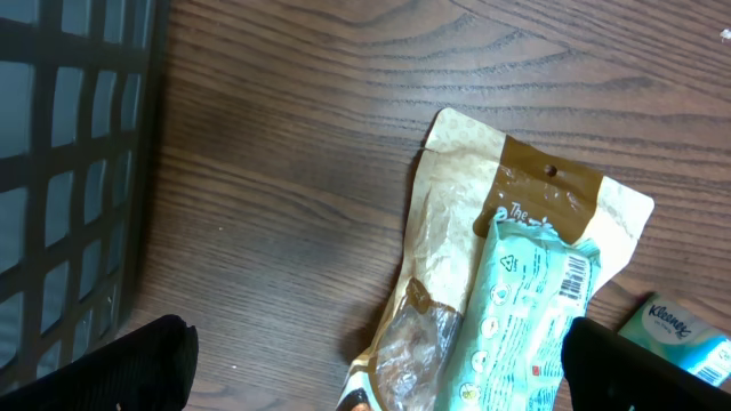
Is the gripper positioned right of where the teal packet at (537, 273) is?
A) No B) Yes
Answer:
A
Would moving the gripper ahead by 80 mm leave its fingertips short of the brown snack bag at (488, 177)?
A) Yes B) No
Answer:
A
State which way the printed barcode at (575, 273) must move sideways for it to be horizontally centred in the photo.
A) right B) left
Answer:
B
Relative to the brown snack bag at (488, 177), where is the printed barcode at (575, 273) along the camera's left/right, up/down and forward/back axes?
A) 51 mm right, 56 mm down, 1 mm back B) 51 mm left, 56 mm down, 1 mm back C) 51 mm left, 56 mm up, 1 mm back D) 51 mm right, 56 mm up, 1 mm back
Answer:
A
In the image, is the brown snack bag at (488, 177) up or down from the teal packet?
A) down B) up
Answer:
B
